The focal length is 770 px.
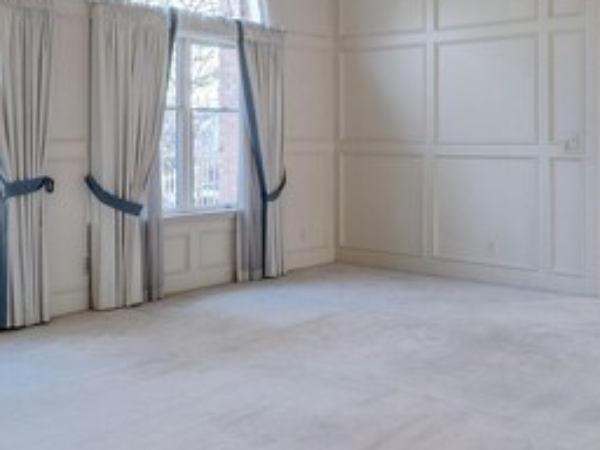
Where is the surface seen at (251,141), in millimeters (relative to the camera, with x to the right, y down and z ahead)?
(-410, -757, 6934)

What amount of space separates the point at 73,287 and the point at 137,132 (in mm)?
1231

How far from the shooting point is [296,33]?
7374mm

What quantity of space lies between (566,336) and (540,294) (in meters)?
1.33

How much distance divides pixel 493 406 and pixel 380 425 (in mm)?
593

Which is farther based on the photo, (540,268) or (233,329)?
(540,268)

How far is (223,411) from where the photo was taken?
3855 mm

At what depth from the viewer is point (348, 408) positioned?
3807 millimetres

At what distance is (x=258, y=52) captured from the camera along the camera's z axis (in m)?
6.91

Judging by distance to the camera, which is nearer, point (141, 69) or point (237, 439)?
point (237, 439)

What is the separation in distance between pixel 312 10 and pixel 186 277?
2.88m

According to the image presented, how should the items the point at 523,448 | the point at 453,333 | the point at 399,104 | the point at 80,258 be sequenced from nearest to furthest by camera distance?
1. the point at 523,448
2. the point at 453,333
3. the point at 80,258
4. the point at 399,104

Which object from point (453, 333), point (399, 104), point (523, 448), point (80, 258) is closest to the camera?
point (523, 448)

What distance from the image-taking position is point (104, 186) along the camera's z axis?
5955 millimetres

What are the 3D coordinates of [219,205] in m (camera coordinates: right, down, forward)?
(-0.69, -0.20, 7.00)

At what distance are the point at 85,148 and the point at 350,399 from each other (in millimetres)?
3078

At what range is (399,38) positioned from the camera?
7201mm

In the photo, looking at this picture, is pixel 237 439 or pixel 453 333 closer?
pixel 237 439

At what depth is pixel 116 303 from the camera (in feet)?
20.0

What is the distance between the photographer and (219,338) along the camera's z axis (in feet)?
17.0

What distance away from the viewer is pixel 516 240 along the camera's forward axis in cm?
658

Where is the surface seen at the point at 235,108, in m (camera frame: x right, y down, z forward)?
(-0.56, -1.06, 6.96)

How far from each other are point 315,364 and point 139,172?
237 centimetres
